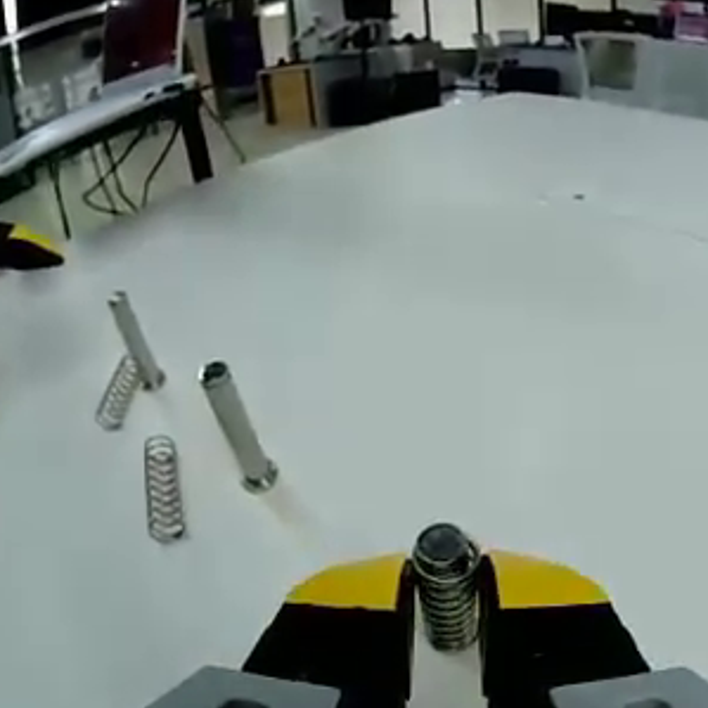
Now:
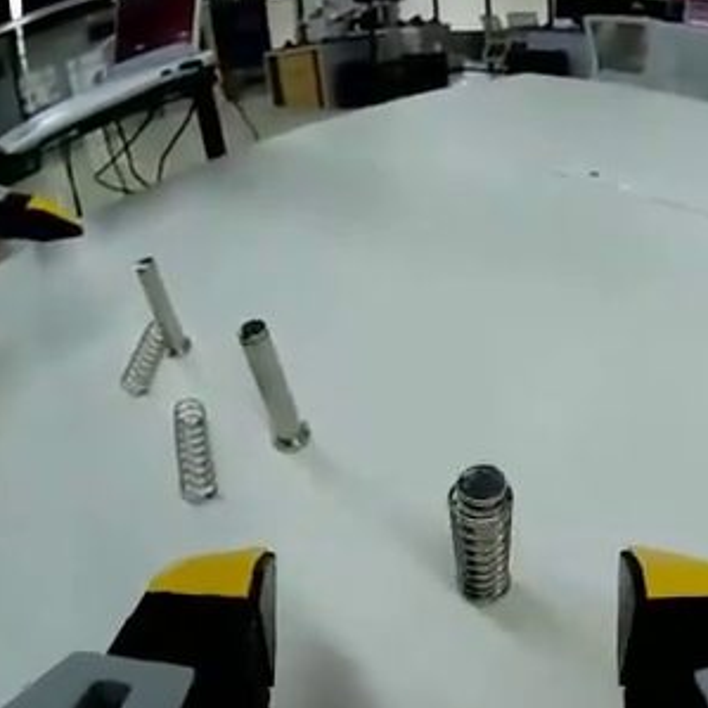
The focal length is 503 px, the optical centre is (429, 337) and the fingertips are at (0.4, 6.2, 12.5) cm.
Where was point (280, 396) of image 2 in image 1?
[244, 438]
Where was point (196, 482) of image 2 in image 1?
[165, 520]
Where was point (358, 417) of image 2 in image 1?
[326, 457]
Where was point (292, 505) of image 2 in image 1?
[257, 546]
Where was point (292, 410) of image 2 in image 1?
[257, 451]
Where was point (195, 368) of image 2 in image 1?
[168, 402]
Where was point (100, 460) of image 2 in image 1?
[75, 493]
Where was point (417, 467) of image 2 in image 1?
[385, 509]
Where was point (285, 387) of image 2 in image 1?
[248, 428]
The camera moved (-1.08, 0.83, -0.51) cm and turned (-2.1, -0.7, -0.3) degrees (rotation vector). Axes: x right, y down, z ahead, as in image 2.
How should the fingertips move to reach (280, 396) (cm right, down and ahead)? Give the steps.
Same point in image 1: (244, 438)
Lens distortion: too large to triangulate
Estimated depth ≈ 18.9 cm
Right of the camera ≈ -5.8 cm
Down from the camera ≈ 2.3 cm
Offset = (right, down, depth) − fingertips = (-5.8, 2.3, 18.9) − (0.4, 6.2, 12.5) = (-6.2, -3.9, 6.4) cm
Is that point where the fingertips would close? no
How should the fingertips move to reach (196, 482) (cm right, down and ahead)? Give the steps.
Same point in image 1: (165, 520)
Lens distortion: too large to triangulate
Estimated depth ≈ 18.7 cm
Right of the camera ≈ -9.7 cm
Down from the camera ≈ 6.0 cm
Offset = (right, down, depth) − fingertips = (-9.7, 6.0, 18.7) − (0.4, 6.2, 12.5) = (-10.1, -0.2, 6.2) cm
Is that point where the fingertips would close? no
